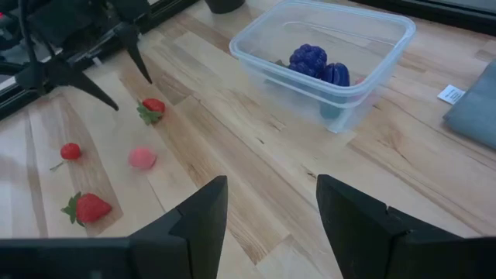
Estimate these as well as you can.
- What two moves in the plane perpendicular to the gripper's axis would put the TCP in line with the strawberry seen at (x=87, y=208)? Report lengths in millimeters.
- It's 197 mm to the left and 118 mm down in the gripper's frame.
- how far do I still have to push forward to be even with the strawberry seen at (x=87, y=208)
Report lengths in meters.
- About 0.145 m along the axis.
